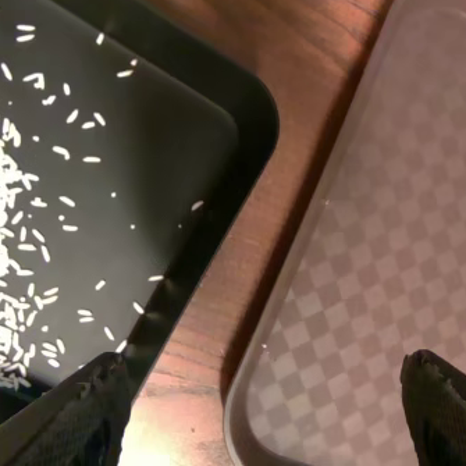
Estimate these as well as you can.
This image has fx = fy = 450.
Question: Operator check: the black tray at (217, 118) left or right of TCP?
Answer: Left!

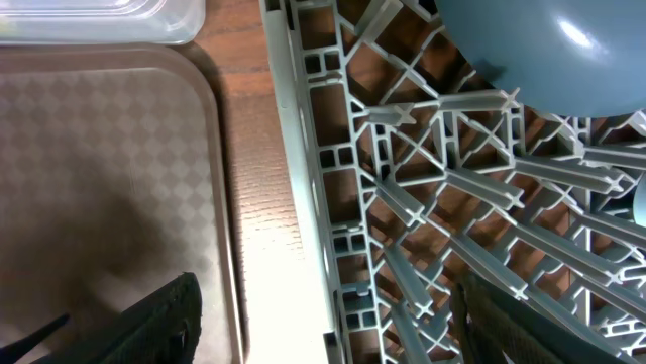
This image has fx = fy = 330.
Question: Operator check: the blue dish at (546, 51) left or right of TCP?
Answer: Right!

